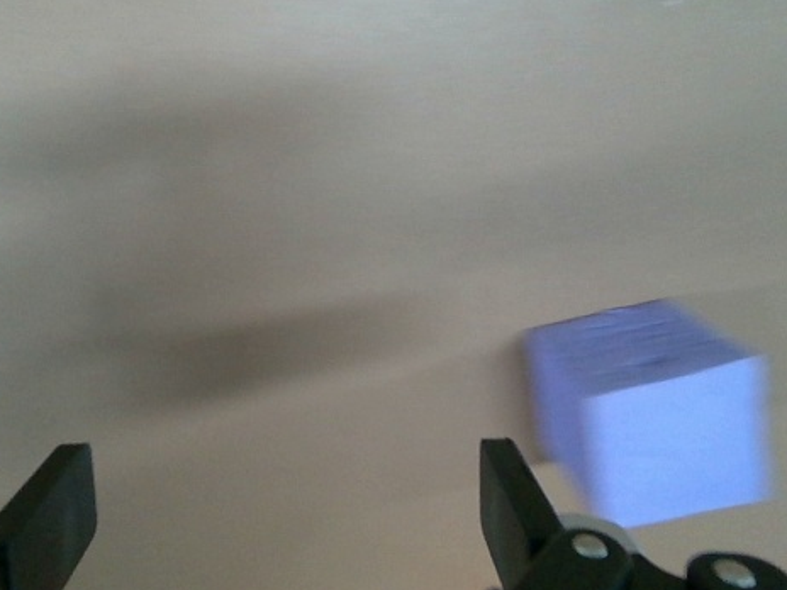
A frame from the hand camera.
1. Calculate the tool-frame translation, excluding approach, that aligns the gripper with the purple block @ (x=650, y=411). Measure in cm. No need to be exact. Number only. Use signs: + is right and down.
13, 2
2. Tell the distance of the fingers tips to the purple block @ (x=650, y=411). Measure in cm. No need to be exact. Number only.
14
